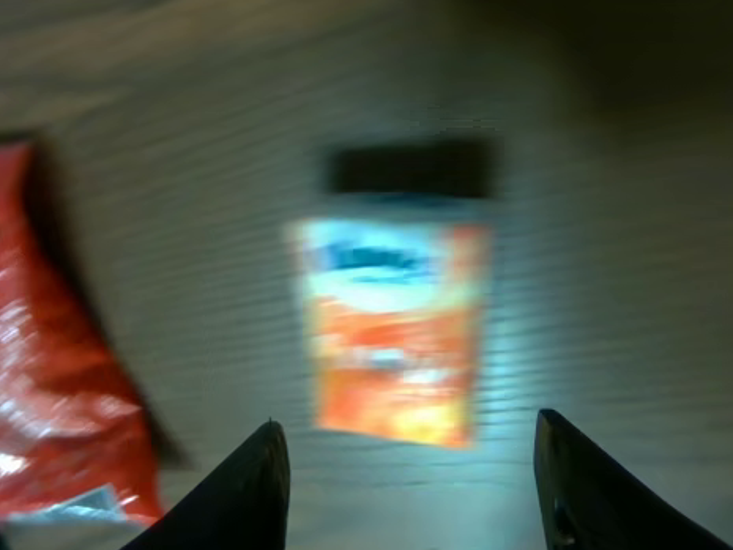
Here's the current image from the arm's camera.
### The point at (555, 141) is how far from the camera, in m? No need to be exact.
0.14 m

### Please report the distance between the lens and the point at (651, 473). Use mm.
176 mm

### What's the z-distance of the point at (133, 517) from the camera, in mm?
211 mm

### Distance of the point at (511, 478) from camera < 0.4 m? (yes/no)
yes

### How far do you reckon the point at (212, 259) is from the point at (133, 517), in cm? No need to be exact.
11 cm

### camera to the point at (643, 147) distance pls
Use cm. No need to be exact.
13 cm

